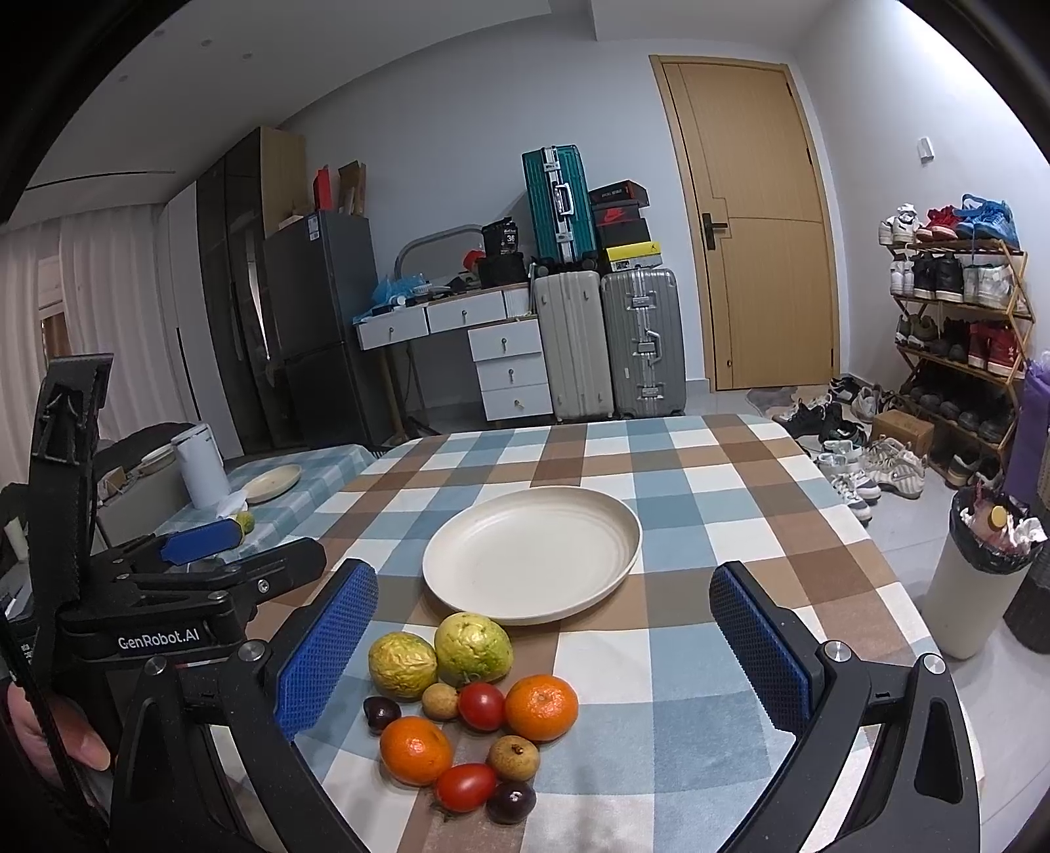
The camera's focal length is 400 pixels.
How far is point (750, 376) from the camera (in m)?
2.246
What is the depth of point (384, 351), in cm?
218.0
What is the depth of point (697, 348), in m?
2.234
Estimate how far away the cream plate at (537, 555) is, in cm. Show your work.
Physical size: about 19.4 cm
Edges: (428, 584), (640, 528)
Size in pixels = sqrt((640 - 428)^2 + (584 - 528)^2) = 219 px
Depth = focal length * physical size / size in pixels = 400 * 19.4 / 219 = 35.4 cm
